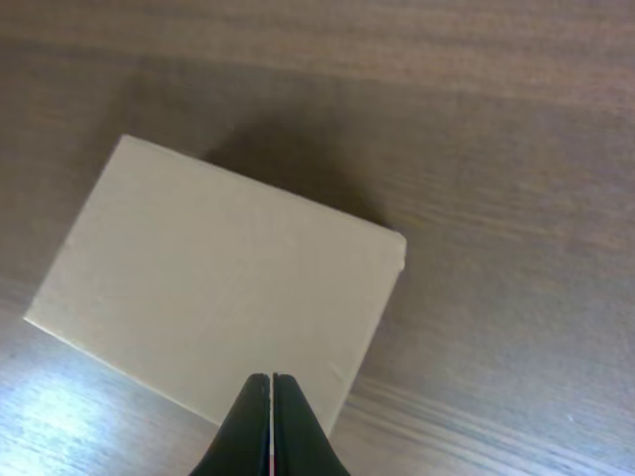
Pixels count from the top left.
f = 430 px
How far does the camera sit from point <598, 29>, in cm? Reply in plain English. From the lens, point <598, 29> is about 32.2 centimetres away.
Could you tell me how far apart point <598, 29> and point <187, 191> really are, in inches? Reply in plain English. In the real scene, point <598, 29> and point <187, 191> are separated by 12.2 inches, point to point.
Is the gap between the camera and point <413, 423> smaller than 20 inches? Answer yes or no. yes
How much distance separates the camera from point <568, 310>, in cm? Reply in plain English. The z-distance from the camera to point <568, 310> is 32.4 centimetres.
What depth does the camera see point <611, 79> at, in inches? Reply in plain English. Seen from the camera, point <611, 79> lies at a depth of 12.6 inches.
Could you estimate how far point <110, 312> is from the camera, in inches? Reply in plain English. Along the camera's viewing axis, point <110, 312> is 9.6 inches out.
